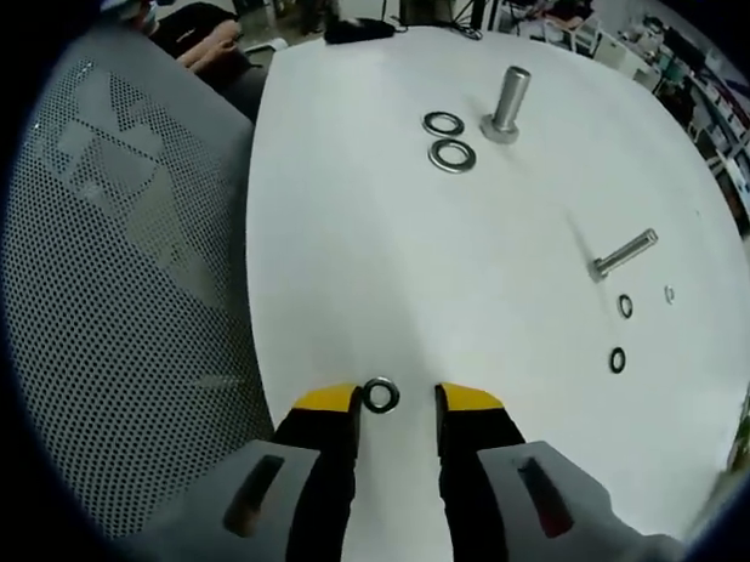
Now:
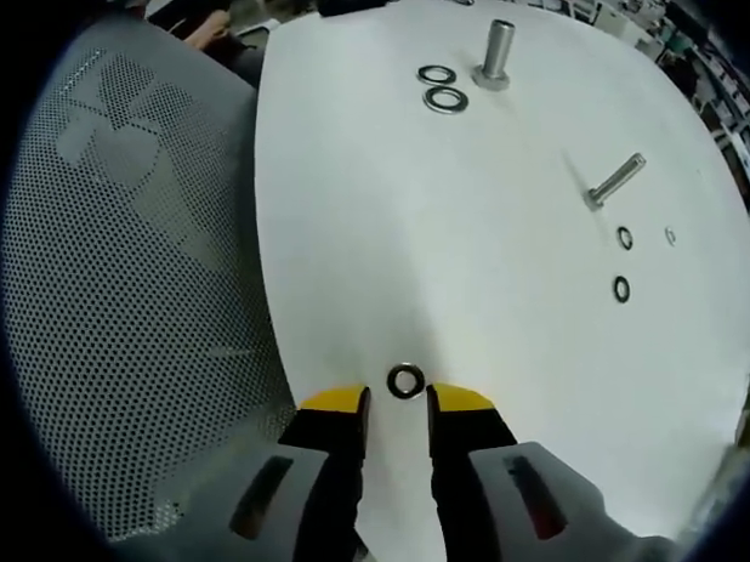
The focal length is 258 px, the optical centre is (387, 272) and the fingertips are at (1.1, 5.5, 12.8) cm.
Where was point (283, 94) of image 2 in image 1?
[281, 131]
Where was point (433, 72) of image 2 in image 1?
[440, 120]
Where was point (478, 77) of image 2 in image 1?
[487, 127]
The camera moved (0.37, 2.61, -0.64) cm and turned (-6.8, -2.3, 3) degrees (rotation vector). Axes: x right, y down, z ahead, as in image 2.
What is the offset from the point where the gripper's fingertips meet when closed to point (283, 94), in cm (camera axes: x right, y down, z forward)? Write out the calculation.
In image 1: (281, 131)
Lens distortion: too large to triangulate
Estimated depth: about 19.0 cm
Right of the camera: about -10.1 cm
Down from the camera: about -17.4 cm
Offset = (right, down, depth) - fingertips = (-10.1, -17.4, 19.0) - (1.1, 5.5, 12.8) = (-11.2, -22.9, 6.2) cm
Would closing now pinch that exact spot? no
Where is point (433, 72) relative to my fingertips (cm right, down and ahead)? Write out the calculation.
In image 1: (440, 120)
Lens distortion: too large to triangulate
Estimated depth: about 18.0 cm
Right of the camera: about 4.3 cm
Down from the camera: about -18.4 cm
Offset = (right, down, depth) - fingertips = (4.3, -18.4, 18.0) - (1.1, 5.5, 12.8) = (3.2, -23.9, 5.2) cm
Would closing now pinch that exact spot? no
